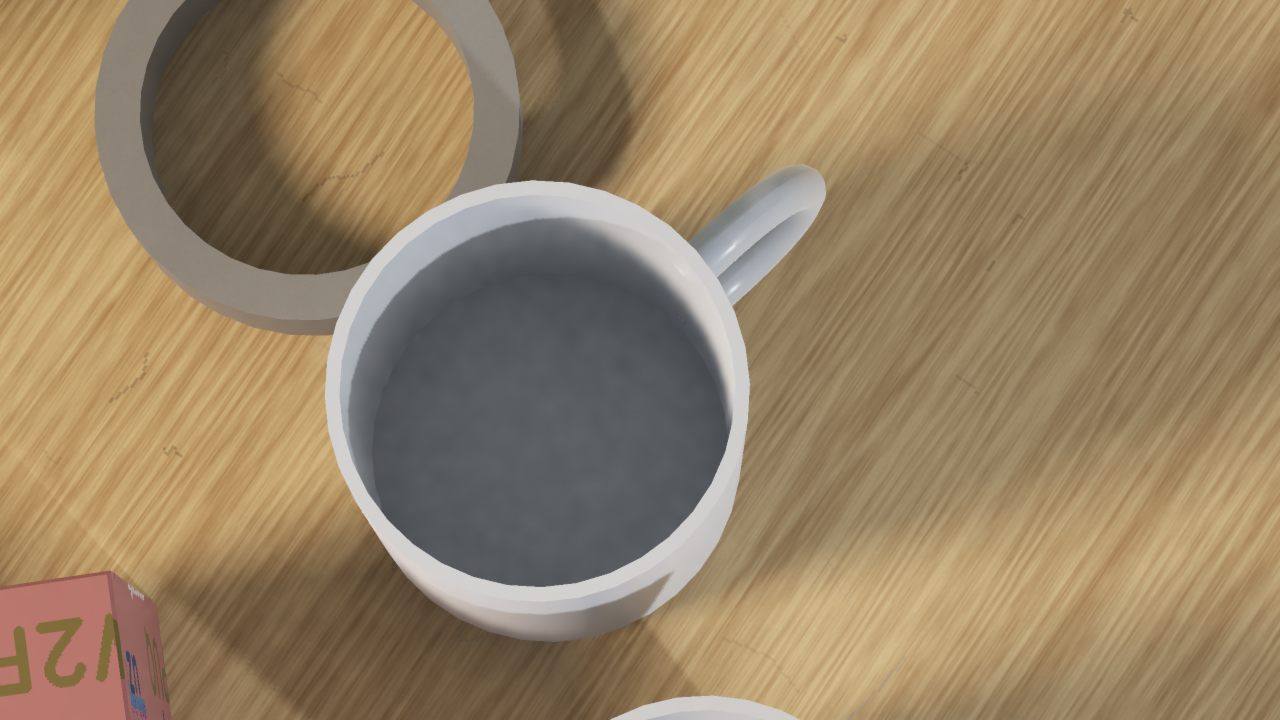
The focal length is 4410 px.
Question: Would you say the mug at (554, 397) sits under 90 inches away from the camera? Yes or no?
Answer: yes

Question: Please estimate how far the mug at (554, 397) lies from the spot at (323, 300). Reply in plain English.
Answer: Around 2.3 inches, point to point.

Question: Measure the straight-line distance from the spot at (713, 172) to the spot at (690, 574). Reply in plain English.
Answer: Looks like 3.8 inches.

